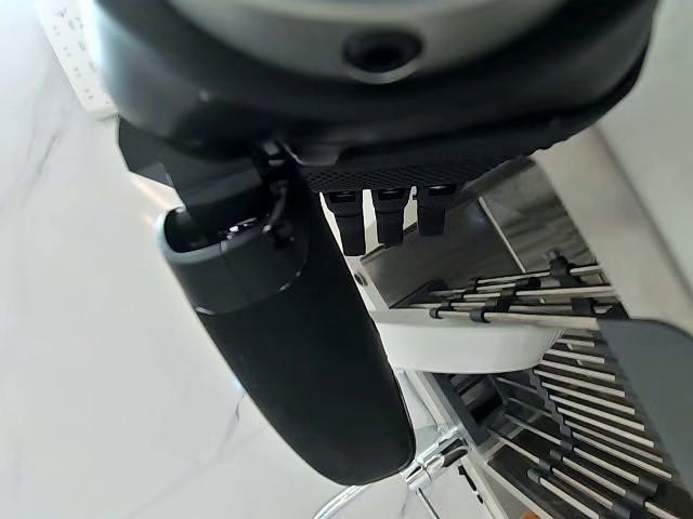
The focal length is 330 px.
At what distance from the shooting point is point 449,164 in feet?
0.247

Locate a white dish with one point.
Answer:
[466, 346]

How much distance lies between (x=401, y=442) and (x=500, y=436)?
0.400 m

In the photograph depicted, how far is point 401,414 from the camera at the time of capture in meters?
0.088

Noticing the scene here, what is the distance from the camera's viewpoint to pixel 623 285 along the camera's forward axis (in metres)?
0.117

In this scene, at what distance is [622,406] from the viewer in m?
0.253

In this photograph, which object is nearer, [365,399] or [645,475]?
[365,399]

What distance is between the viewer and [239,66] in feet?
0.147

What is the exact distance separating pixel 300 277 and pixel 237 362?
0.024m

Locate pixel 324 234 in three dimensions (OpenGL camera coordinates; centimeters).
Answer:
(-0.5, 0.8, -6.8)

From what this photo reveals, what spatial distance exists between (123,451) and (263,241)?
2.008 ft

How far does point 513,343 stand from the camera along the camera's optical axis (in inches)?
8.07

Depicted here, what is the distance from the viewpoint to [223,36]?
0.042 meters

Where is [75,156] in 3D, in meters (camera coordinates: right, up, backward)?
(-0.433, 0.182, -0.520)

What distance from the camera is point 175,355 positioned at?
1.711 ft

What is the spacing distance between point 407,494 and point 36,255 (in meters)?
0.711

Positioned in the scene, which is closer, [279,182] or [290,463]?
[279,182]

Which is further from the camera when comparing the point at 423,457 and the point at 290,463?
the point at 290,463
